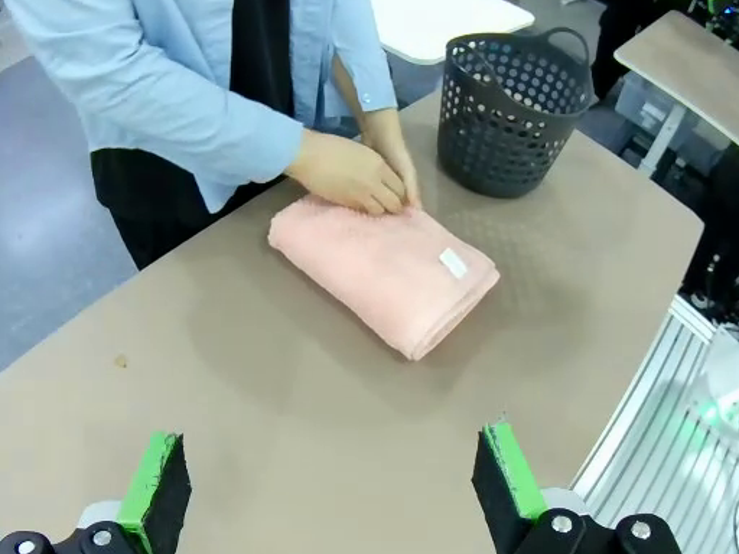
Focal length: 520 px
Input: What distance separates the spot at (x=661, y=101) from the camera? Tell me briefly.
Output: Close to 191.2 cm.
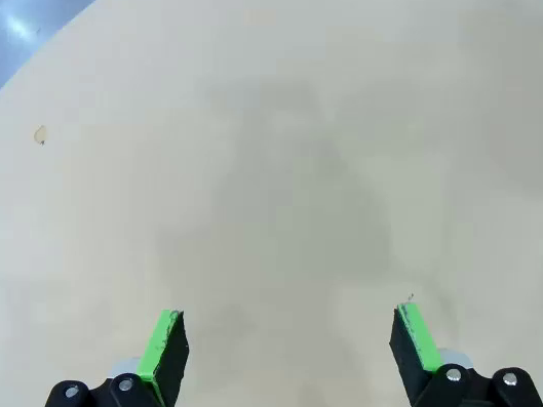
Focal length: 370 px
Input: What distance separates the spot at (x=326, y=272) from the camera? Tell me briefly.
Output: Close to 23.8 cm.
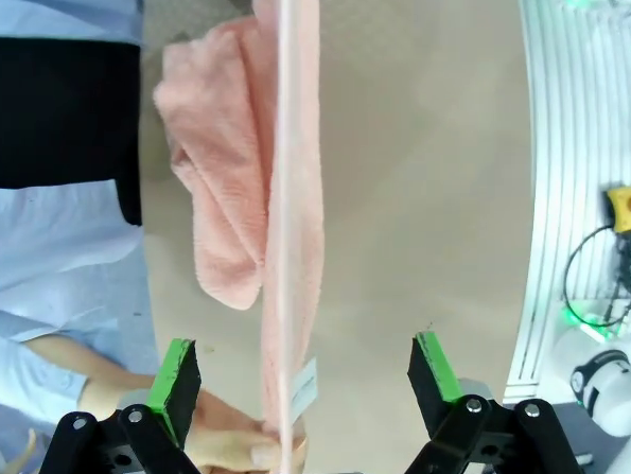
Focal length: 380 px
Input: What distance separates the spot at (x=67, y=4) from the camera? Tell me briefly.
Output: Close to 35.2 cm.
